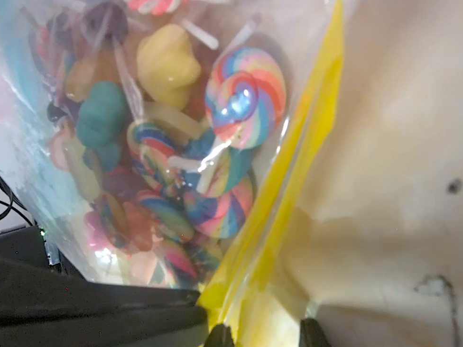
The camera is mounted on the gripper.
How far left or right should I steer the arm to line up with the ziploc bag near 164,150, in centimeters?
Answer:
left 3.4 cm
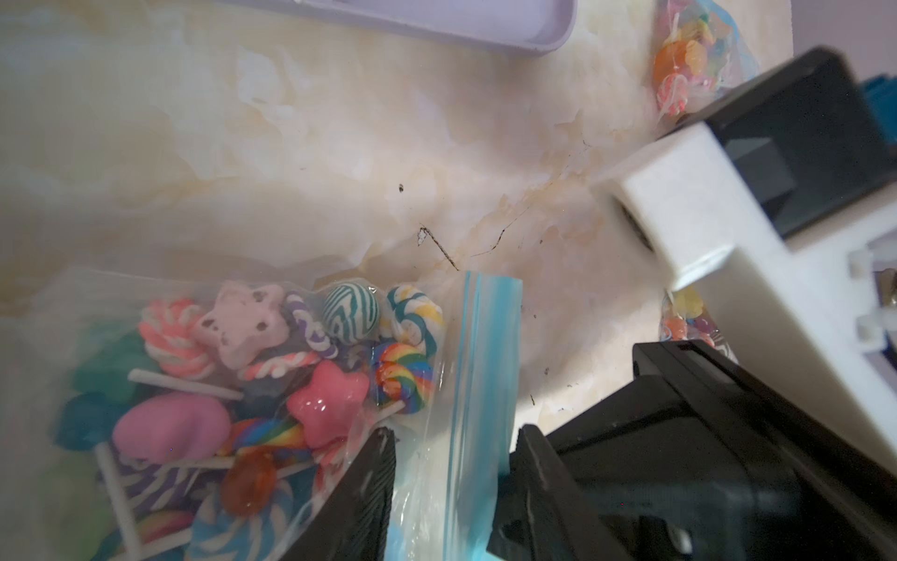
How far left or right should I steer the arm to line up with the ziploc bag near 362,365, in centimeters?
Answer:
left 3.0 cm
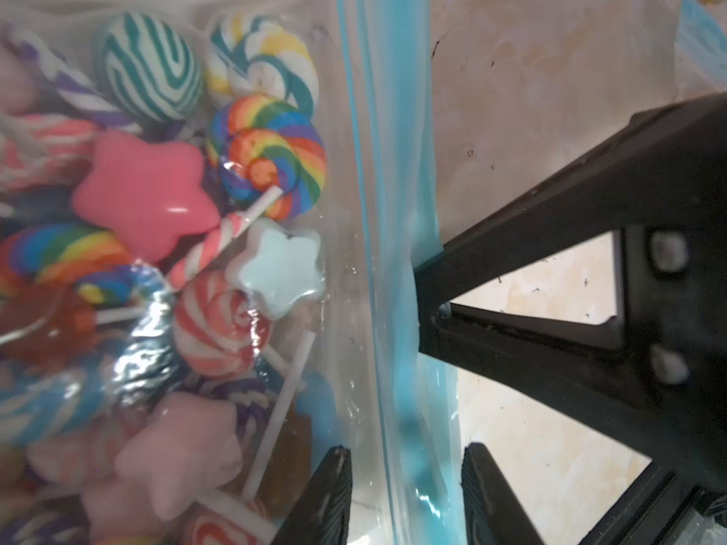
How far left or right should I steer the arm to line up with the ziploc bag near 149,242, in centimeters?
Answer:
left 5.1 cm
